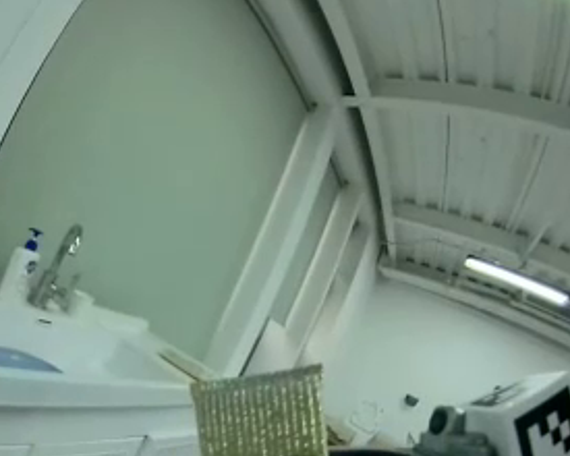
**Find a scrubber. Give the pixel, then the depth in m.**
260,423, 0.17 m

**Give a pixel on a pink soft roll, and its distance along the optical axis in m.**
no pink soft roll in view

